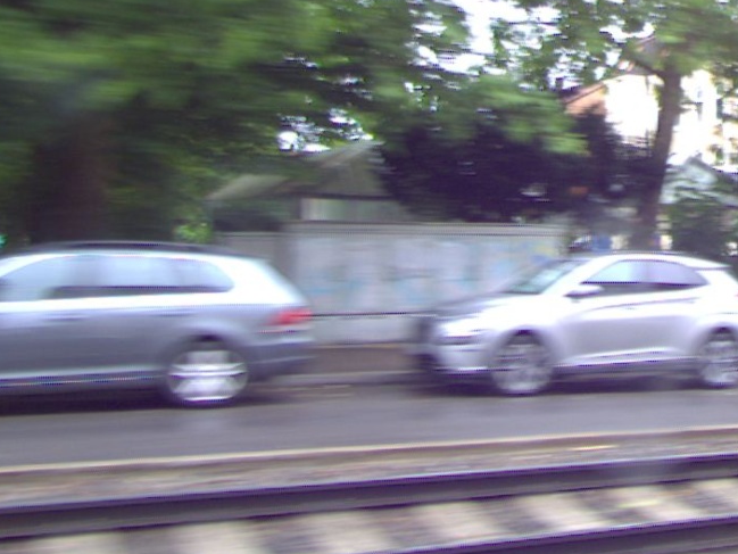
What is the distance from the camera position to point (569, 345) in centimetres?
1204

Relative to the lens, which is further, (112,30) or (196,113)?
(196,113)

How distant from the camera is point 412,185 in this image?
815 inches

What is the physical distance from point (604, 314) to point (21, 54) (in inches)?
241

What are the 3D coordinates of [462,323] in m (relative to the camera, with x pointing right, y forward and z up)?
(0.99, 11.91, -0.48)

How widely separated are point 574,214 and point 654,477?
1390 centimetres

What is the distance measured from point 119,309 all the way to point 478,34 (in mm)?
6310

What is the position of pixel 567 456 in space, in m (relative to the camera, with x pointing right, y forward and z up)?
(1.34, 7.51, -1.18)

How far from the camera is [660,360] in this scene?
41.2ft

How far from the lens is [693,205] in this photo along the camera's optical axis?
78.6 ft

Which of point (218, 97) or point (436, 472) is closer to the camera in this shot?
point (436, 472)

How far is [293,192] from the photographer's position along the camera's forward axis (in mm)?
23189

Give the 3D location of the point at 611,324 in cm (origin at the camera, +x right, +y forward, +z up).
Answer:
(266, 1218, -52)

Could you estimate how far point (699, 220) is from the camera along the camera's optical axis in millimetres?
23238

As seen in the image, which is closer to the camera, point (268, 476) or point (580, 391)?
point (268, 476)

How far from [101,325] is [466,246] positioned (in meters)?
6.66

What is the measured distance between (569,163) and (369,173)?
3655mm

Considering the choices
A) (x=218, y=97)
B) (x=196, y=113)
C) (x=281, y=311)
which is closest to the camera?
(x=281, y=311)

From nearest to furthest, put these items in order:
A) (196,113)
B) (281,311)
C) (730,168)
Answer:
(281,311)
(196,113)
(730,168)

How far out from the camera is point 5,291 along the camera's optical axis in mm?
10450

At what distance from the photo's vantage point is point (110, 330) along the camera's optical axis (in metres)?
10.7

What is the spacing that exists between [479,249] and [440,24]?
4.17m

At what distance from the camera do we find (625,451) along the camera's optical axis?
23.8 feet
